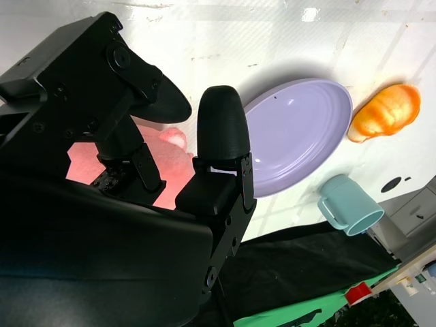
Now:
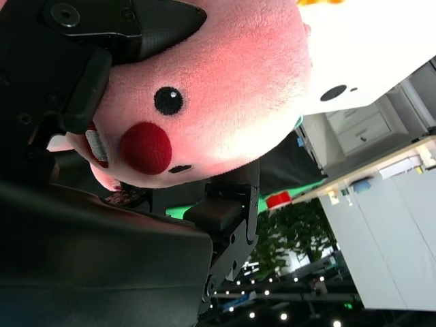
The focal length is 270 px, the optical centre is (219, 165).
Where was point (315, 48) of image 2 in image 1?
[374, 158]
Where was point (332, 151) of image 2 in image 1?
[390, 234]
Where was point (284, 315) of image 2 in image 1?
out of view
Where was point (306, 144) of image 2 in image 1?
[367, 230]
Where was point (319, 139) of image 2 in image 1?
hidden
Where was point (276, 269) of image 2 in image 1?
out of view
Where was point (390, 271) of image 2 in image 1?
out of view
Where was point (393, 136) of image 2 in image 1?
out of view
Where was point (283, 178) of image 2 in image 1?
[358, 268]
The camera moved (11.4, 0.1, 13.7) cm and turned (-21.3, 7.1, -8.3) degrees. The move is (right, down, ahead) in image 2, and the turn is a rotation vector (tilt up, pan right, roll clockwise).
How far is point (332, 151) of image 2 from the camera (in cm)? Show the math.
In image 1: (390, 234)
Lens distortion: small
Corrected for the turn = (390, 234) rotated by (21.3, -7.1, 8.3) degrees = (338, 150)
Disparity in x = 338 - 332 = 6 px, too small to triangulate
Estimated depth ~ 208.4 cm
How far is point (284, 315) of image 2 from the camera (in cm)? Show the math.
In image 1: out of view, so can't triangulate
Estimated depth ~ 411.5 cm
